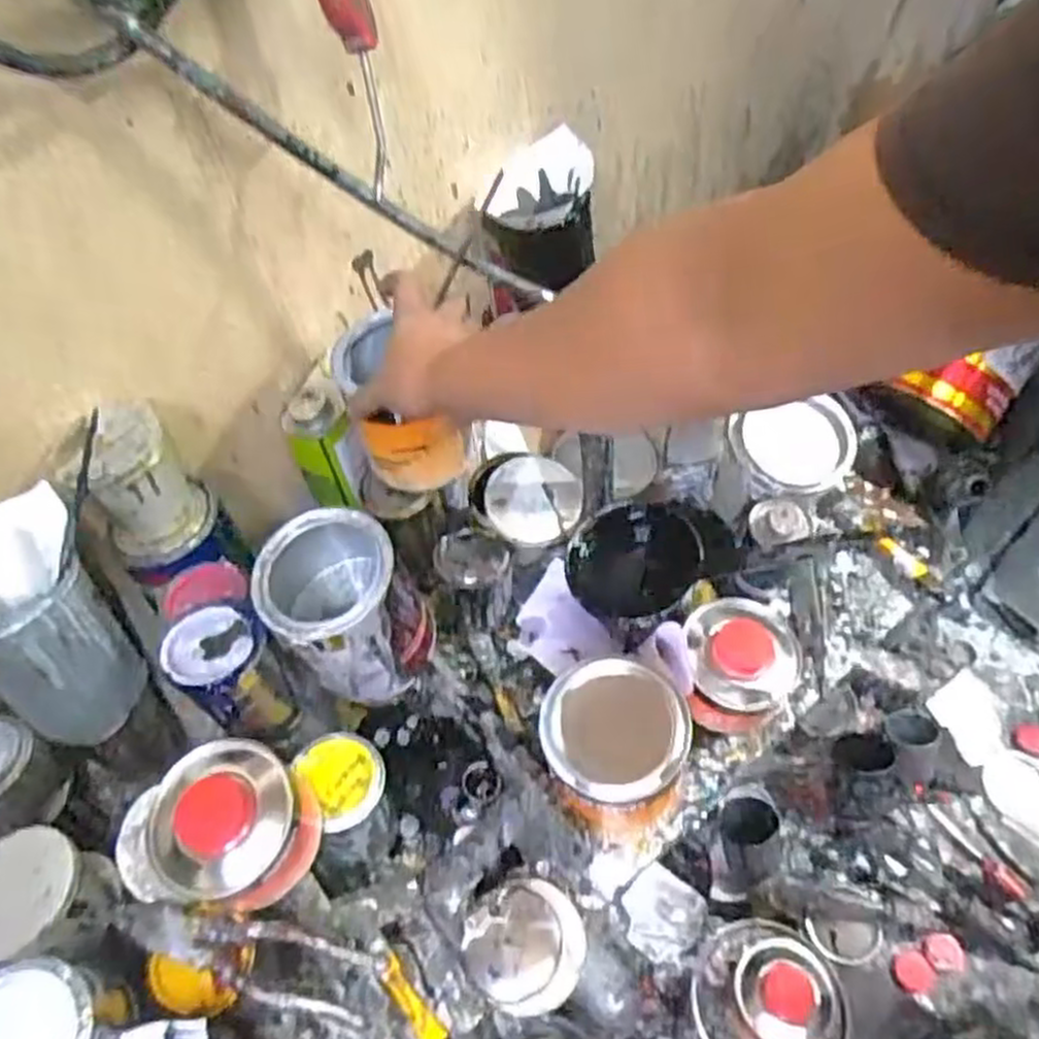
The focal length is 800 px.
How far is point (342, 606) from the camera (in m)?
0.578
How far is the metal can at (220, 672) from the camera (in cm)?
61.4
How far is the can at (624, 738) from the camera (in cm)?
63.5
